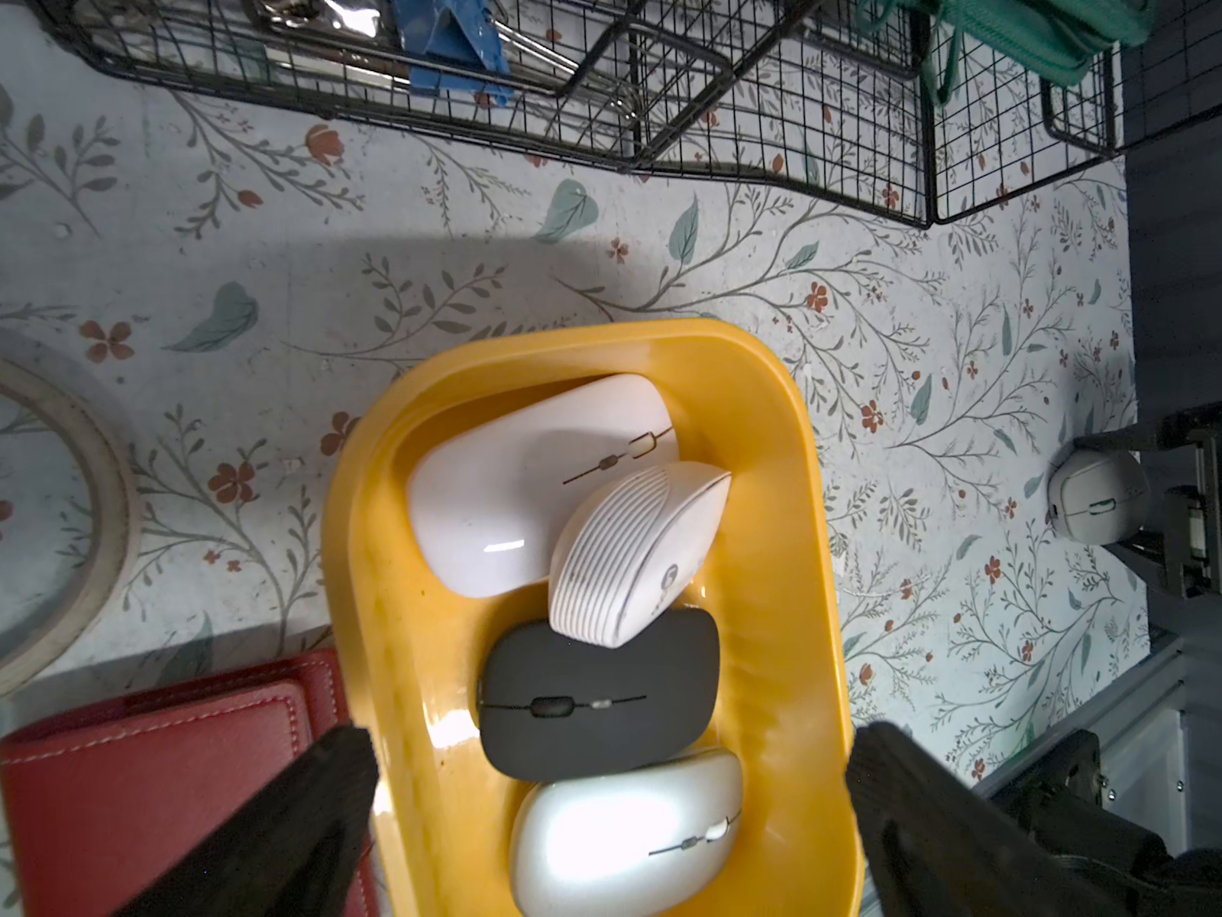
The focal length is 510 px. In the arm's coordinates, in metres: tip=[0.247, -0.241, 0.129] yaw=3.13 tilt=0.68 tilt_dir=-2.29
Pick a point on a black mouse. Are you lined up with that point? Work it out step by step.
Black mouse: at (583, 711)
Where the gripper would land if it went straight down: (466, 610)
Error right in the image ≈ 0.037 m
Error up in the image ≈ -0.034 m
Image right, in the arm's axes = (cos(yaw), sin(yaw)) = (cos(3.13), sin(3.13)) = (-1.000, 0.012)
Image up, in the arm's axes = (-sin(yaw), cos(yaw)) = (-0.012, -1.000)
Move = error right · image right + error up · image up = 0.037 · (-1.000, 0.012) + (-0.034) · (-0.012, -1.000) = (-0.037, 0.034) m
New position = tip + move = (0.247, -0.241) + (-0.037, 0.034) = (0.210, -0.207) m
Distance to move = √((-0.037)² + 0.034²) = 0.050 m
Lined up (within 0.02 m)? 0.050 ≥ 0.02, so no
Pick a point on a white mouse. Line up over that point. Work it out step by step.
White mouse: at (623, 842)
Where the gripper would land if it went straight down: (466, 610)
Error right in the image ≈ 0.056 m
Error up in the image ≈ -0.085 m
Image right, in the arm's axes = (cos(yaw), sin(yaw)) = (cos(3.13), sin(3.13)) = (-1.000, 0.012)
Image up, in the arm's axes = (-sin(yaw), cos(yaw)) = (-0.012, -1.000)
Move = error right · image right + error up · image up = 0.056 · (-1.000, 0.012) + (-0.085) · (-0.012, -1.000) = (-0.055, 0.086) m
New position = tip + move = (0.247, -0.241) + (-0.055, 0.086) = (0.192, -0.155) m
Distance to move = √((-0.055)² + 0.086²) = 0.102 m
Lined up before moving (within 0.02 m)? 0.102 ≥ 0.02, so no
